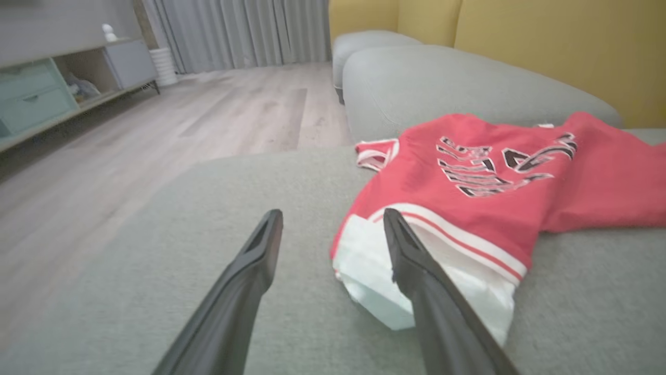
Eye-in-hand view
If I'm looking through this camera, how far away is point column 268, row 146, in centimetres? Approx. 128.1 centimetres.
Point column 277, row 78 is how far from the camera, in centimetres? Approx. 260.7 centimetres.
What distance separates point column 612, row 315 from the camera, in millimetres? Approx. 145 millimetres.
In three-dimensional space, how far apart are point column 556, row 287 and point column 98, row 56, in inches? Approx. 108.2 inches.
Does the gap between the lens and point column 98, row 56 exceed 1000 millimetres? Yes.
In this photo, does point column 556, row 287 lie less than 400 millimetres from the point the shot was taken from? Yes.
